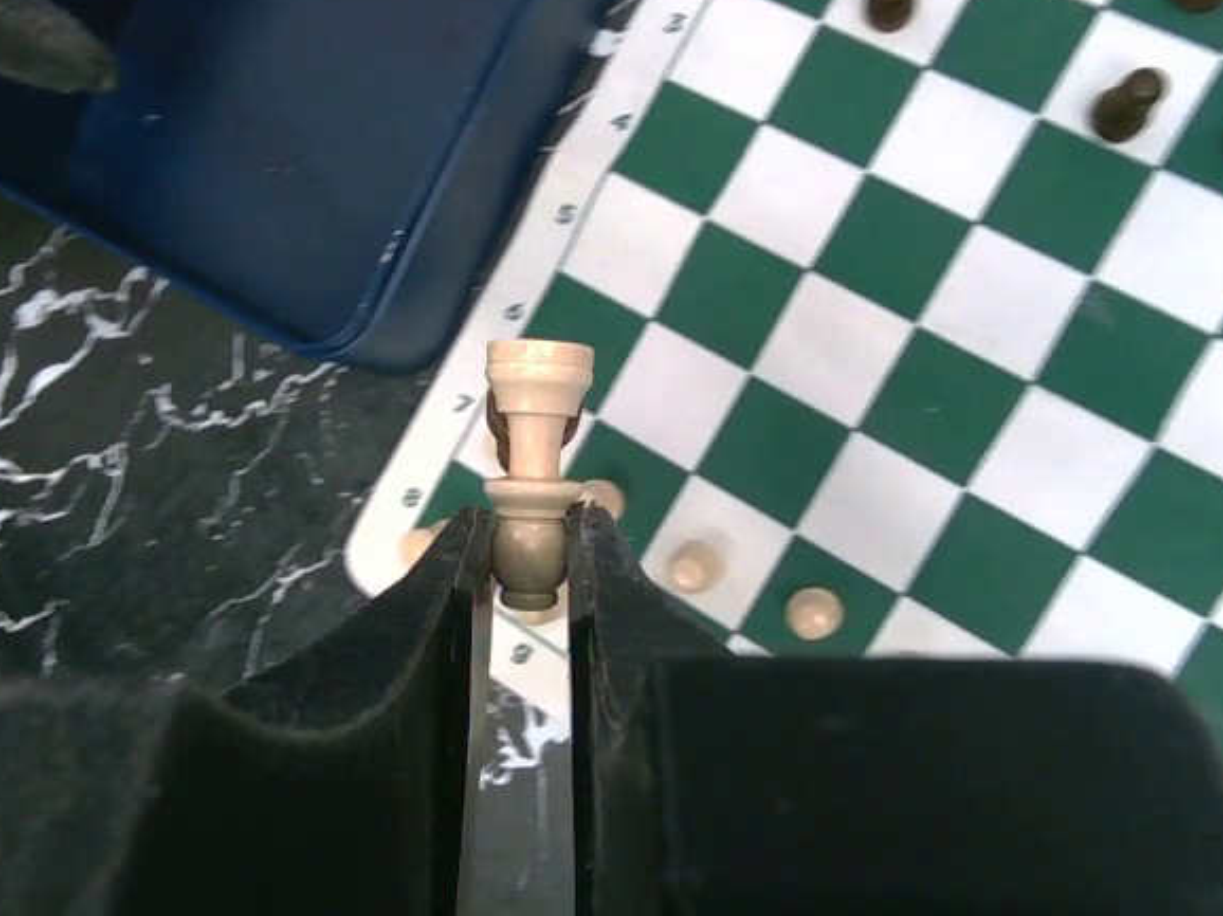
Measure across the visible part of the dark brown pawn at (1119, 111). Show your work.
Actual size ≈ 2.4 cm
Edge pixels: (1101, 135), (1154, 69)
Size in the image = sqrt((1154 - 1101)^2 + (135 - 69)^2) = 85 px
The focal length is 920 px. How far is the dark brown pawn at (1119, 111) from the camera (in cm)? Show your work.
Distance = focal length * actual size / size in the image = 920 * 2.4 / 85 = 26.0 cm
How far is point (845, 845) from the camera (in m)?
0.030
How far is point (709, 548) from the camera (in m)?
0.293
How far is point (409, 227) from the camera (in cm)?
26.8
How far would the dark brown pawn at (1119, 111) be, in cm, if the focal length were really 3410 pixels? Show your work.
Distance = focal length * actual size / size in the image = 3410 * 2.4 / 85 = 96.3 cm
